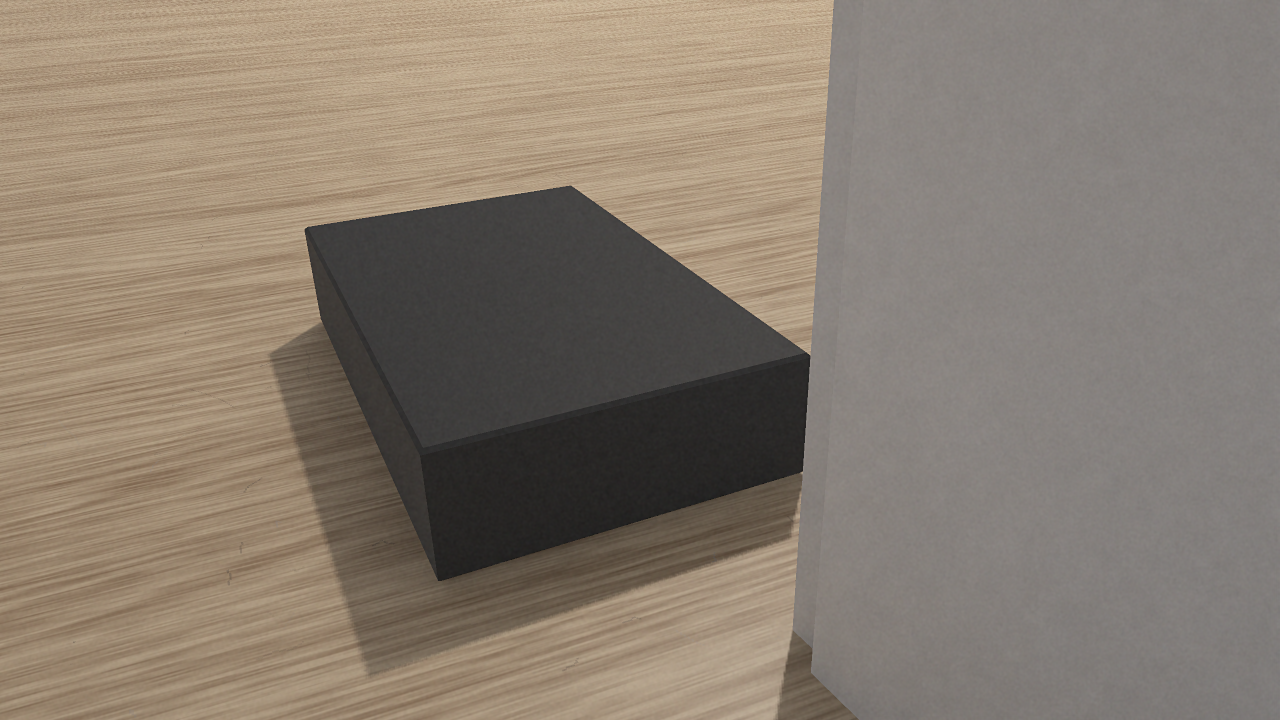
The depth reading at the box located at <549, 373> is 18.1 centimeters.
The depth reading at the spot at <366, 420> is 21.8 centimeters.
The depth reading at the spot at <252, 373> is 24.2 centimeters.
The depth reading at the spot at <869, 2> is 10.5 centimeters.
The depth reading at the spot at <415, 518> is 17.9 centimeters.
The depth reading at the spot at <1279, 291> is 7.6 centimeters.
